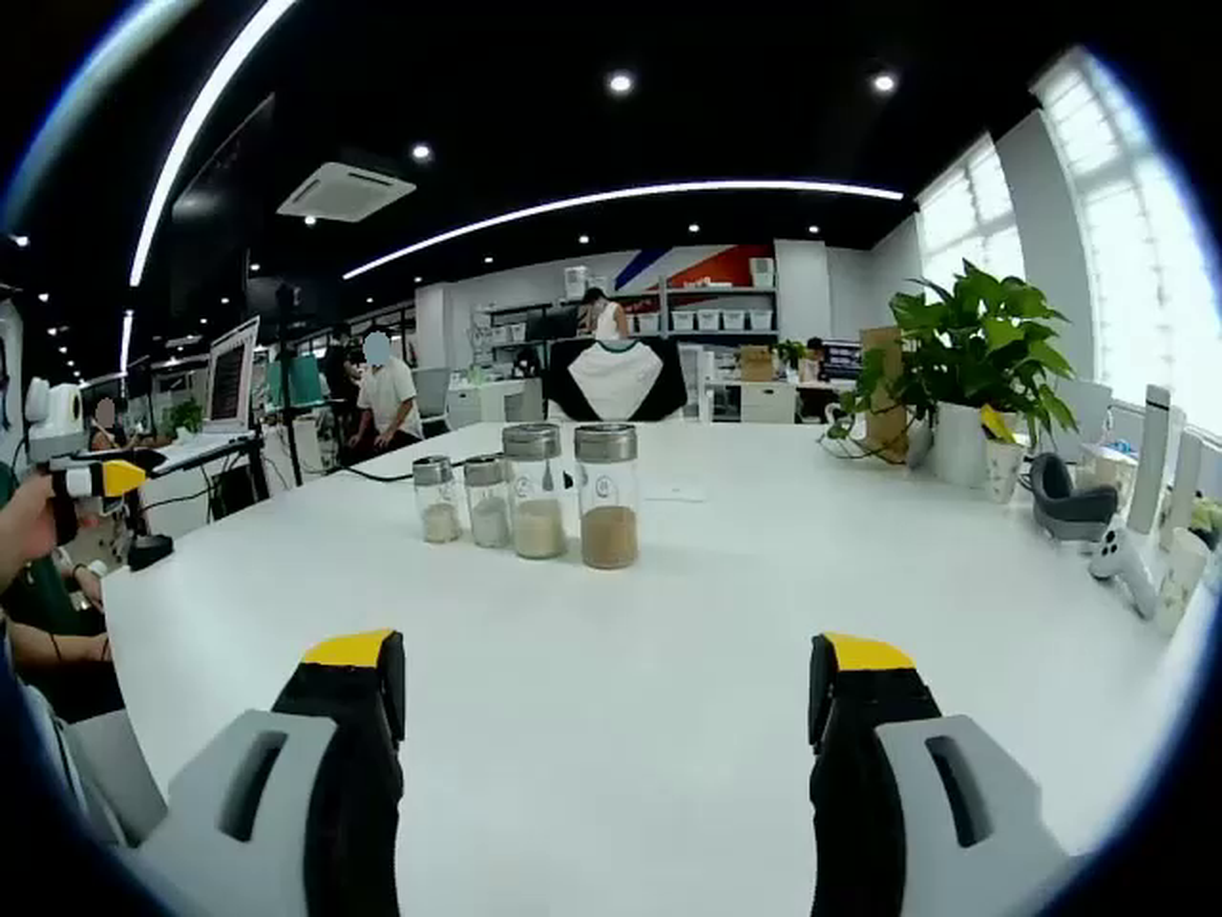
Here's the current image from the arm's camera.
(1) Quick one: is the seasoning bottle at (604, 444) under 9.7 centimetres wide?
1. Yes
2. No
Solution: 1
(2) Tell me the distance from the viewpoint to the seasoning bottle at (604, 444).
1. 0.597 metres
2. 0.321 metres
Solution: 2
